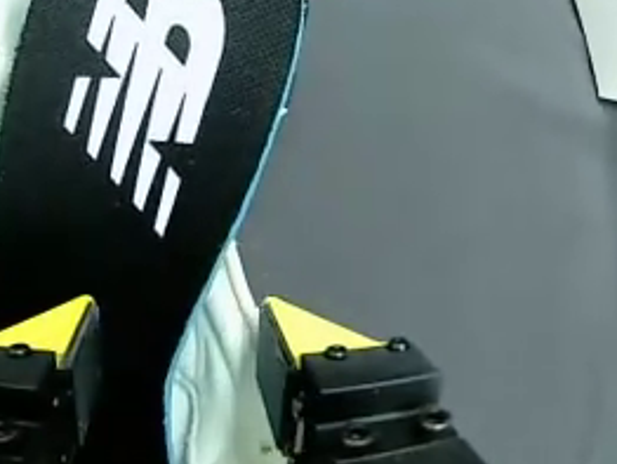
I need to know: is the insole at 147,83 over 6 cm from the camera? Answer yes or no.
Yes.
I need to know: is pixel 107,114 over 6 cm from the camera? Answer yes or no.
Yes.
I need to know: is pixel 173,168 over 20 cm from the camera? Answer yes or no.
No.
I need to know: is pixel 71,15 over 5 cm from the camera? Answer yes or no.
Yes.
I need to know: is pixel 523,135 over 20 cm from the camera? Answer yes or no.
Yes.
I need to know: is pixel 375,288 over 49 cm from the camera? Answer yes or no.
No.
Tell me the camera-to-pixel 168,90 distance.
9.2 cm.
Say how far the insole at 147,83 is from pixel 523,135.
Looks like 22.7 cm.
